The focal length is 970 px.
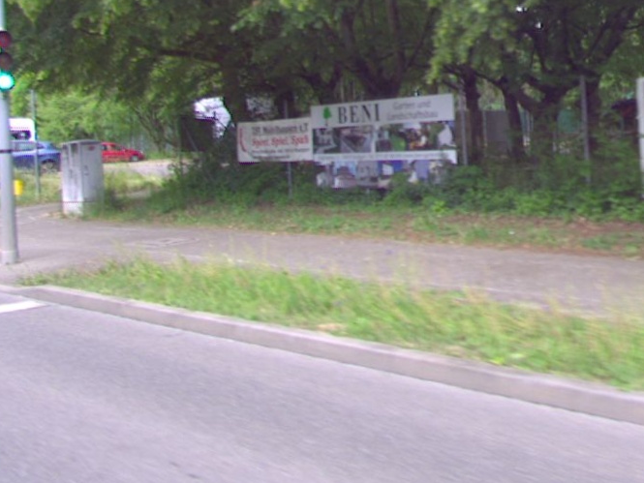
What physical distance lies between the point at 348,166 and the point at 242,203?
2896 mm

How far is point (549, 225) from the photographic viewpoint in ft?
42.9

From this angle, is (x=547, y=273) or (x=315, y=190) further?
(x=315, y=190)

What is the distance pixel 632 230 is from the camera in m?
12.0

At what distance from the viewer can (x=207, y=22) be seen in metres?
16.9

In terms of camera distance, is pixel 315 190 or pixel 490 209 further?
pixel 315 190

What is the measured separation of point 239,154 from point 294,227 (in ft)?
16.6

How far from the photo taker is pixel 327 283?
32.9ft

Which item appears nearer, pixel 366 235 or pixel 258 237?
pixel 366 235

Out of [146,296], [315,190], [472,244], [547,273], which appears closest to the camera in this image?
[547,273]

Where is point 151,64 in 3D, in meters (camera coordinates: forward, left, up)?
(20.26, 3.28, 3.45)

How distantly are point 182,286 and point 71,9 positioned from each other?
29.3 feet

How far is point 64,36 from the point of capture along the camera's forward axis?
1760 centimetres

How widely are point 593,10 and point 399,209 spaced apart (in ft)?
15.8

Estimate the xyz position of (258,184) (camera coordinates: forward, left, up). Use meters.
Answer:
(20.58, 1.23, 1.16)

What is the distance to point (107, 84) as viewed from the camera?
24996mm

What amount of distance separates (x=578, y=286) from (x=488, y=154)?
639 cm

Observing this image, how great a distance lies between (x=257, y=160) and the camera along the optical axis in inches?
800

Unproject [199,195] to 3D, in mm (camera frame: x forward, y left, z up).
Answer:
(21626, 2492, 993)

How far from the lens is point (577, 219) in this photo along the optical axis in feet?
42.5

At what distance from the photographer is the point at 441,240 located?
43.2ft

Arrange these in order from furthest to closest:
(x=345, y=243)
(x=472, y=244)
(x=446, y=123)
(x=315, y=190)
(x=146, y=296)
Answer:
(x=315, y=190) > (x=446, y=123) > (x=345, y=243) > (x=472, y=244) > (x=146, y=296)

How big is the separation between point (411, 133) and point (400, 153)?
457mm
